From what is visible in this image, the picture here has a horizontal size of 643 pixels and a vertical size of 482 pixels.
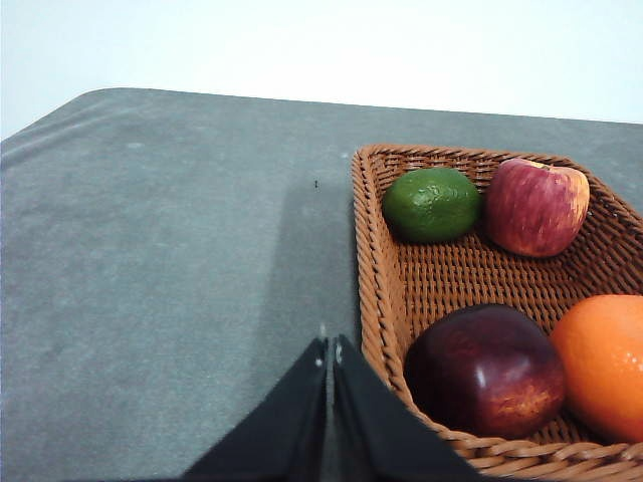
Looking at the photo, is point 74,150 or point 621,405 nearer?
point 621,405

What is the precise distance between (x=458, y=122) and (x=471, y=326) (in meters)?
0.533

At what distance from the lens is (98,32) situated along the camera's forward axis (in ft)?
2.188

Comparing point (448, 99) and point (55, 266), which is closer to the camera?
point (55, 266)

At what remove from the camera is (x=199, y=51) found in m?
0.682

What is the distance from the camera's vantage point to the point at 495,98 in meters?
0.723

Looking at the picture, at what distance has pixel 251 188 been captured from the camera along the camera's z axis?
0.450 meters

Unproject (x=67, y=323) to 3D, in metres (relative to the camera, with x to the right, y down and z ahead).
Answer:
(-0.163, 0.051, 0.281)

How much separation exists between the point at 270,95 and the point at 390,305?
22.52 inches

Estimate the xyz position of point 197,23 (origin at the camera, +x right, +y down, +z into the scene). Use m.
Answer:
(-0.198, -0.313, 0.661)

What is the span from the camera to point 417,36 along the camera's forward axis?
0.672 metres

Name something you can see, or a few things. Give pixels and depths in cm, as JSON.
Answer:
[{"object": "dark apple", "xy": [484, 369], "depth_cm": 19.0}, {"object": "red apple", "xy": [538, 206], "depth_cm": 31.9}, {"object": "basket", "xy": [452, 291], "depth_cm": 31.6}]

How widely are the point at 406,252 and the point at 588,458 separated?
0.201m

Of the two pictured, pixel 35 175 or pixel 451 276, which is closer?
pixel 451 276

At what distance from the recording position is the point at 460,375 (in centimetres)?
19.2

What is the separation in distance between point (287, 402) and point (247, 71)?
0.683m

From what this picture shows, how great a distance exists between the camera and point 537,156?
15.66 inches

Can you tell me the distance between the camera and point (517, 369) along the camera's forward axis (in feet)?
0.620
